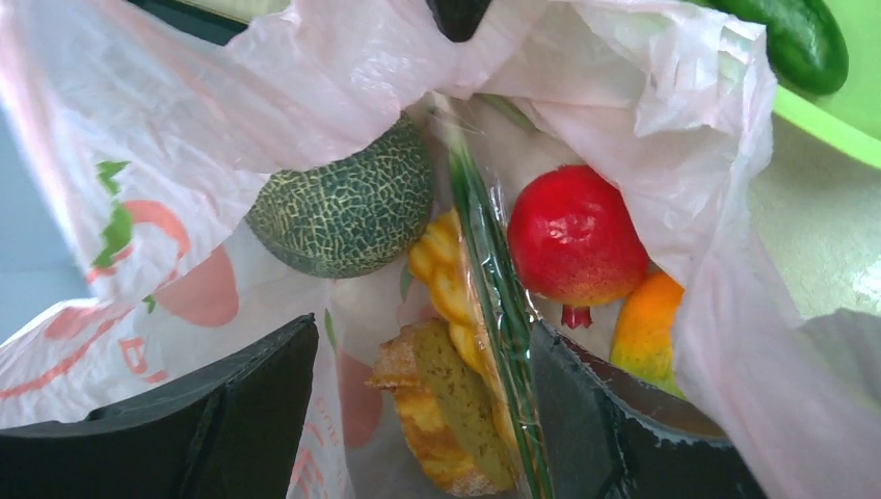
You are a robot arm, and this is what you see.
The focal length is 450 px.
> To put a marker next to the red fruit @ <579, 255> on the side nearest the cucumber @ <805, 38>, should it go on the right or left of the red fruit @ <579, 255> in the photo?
Right
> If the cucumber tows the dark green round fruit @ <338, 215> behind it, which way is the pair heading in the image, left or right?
Right
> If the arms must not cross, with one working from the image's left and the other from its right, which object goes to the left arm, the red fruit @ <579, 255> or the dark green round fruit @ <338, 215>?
The dark green round fruit
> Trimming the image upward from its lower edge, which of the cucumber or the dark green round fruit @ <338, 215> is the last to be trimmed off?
The cucumber
